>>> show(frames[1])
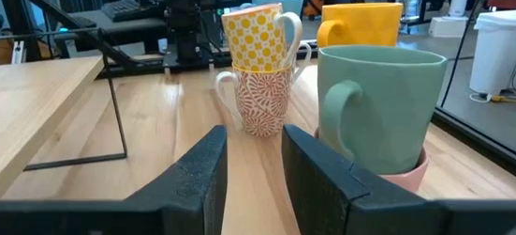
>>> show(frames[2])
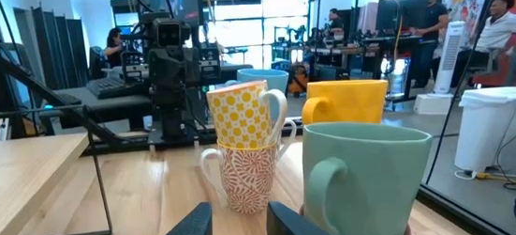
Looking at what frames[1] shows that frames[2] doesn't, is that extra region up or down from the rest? down
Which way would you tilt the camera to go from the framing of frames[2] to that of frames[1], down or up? down
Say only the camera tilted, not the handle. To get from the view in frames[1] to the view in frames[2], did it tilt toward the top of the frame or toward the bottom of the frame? toward the top of the frame
